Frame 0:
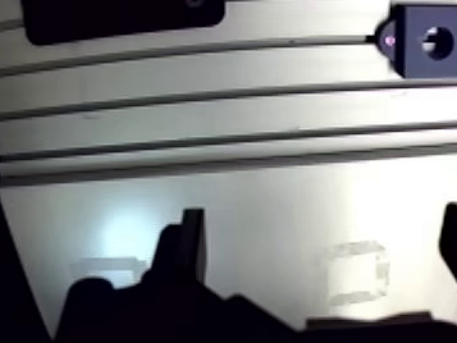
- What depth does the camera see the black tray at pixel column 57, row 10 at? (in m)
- approximately 0.442 m
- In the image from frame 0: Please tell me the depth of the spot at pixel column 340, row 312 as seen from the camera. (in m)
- approximately 0.621 m
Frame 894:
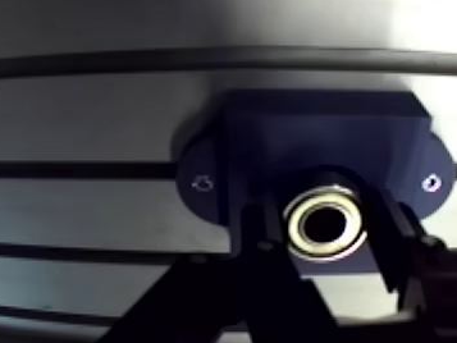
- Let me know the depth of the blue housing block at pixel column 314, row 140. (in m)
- approximately 0.174 m
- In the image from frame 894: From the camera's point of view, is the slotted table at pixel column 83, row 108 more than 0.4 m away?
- no
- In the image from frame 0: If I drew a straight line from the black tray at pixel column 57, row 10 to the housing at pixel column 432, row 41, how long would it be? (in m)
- approximately 0.382 m
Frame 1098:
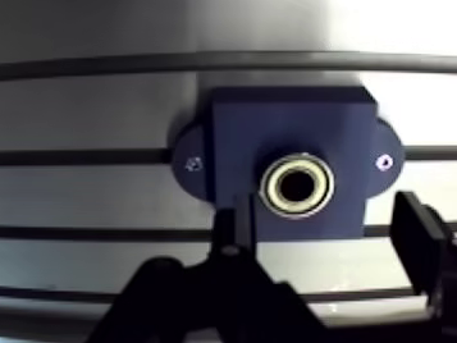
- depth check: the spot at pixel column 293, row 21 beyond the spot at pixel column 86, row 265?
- no
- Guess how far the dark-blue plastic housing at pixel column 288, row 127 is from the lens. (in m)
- approximately 0.219 m
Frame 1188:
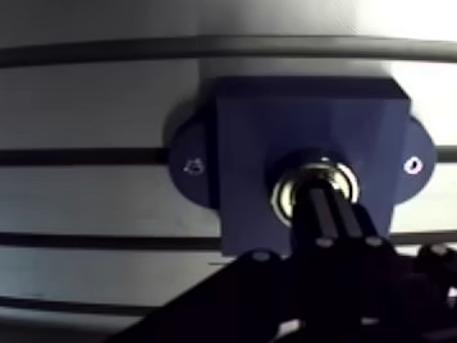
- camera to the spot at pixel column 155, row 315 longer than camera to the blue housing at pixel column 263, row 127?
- no
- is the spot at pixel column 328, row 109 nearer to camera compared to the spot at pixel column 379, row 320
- no
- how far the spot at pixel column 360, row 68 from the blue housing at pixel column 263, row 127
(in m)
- approximately 0.051 m
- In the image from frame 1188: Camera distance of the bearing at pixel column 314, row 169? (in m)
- approximately 0.184 m
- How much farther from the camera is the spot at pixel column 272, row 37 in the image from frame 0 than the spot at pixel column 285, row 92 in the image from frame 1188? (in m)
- 0.290 m
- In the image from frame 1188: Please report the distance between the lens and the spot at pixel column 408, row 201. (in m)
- approximately 0.230 m
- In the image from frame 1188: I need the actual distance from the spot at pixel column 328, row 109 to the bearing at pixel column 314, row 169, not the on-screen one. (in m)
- approximately 0.023 m
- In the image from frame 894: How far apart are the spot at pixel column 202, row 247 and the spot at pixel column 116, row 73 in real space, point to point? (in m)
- approximately 0.092 m
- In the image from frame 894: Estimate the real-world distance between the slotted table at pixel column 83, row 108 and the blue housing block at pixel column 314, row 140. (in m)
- approximately 0.096 m
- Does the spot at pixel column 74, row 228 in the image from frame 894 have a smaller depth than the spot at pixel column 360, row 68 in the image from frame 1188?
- no
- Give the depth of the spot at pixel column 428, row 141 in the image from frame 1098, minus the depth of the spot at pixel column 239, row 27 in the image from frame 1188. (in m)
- 0.059 m
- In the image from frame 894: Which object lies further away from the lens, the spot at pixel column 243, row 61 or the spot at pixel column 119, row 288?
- the spot at pixel column 119, row 288
